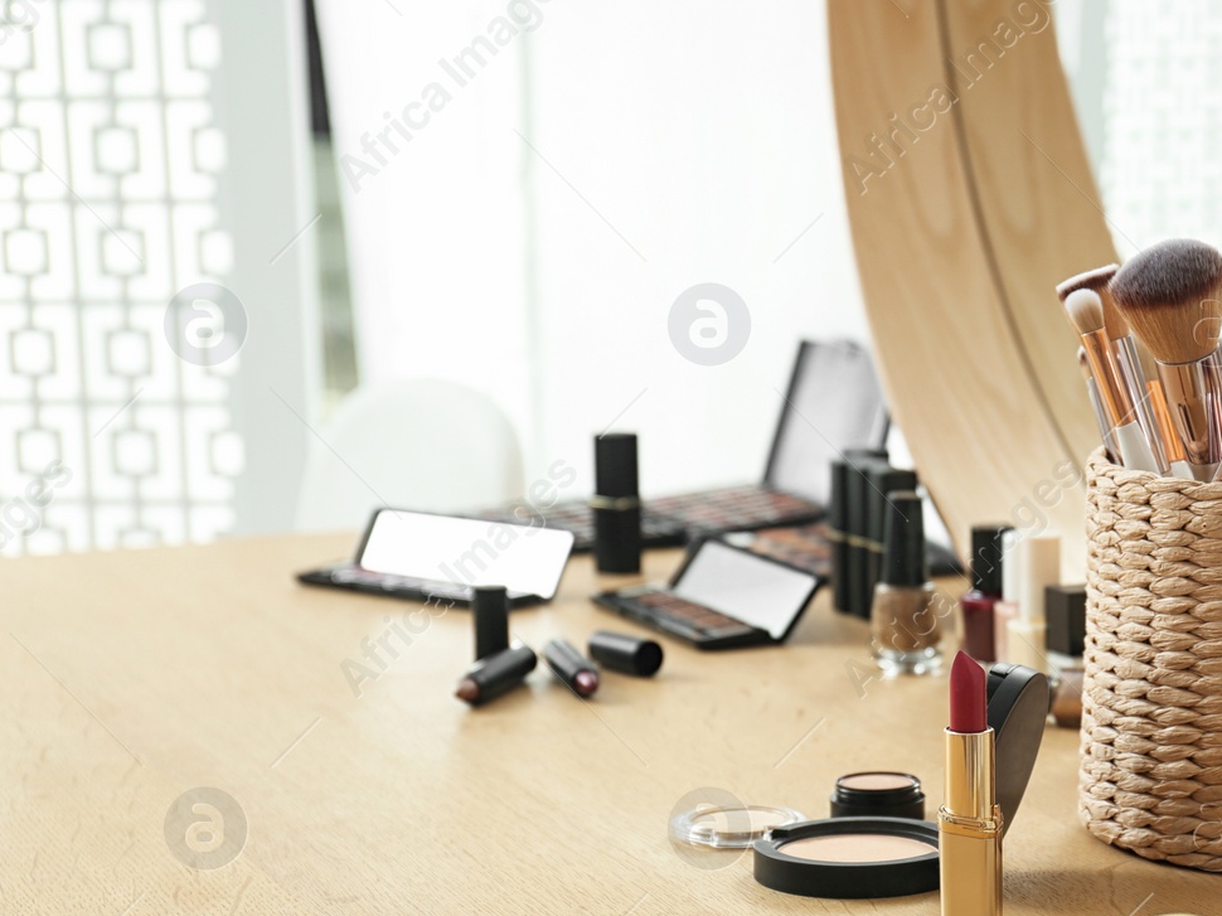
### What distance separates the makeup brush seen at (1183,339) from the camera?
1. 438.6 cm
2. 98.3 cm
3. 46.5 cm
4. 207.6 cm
2

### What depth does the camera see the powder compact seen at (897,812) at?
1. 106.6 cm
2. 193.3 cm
1

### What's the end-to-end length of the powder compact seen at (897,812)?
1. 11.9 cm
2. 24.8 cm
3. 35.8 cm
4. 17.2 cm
1

